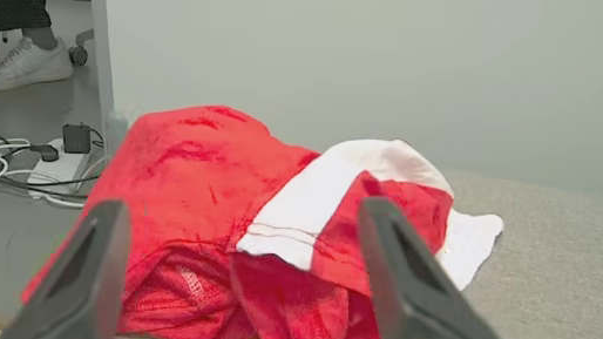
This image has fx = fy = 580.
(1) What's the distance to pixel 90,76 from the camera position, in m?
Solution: roughly 1.938 meters
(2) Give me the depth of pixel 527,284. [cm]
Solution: roughly 36.3 centimeters
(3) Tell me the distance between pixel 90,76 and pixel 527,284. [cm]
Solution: roughly 183.6 centimeters
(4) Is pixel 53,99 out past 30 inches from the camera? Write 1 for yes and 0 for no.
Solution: 1
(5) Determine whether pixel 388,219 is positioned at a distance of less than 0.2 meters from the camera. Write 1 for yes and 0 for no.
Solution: 1
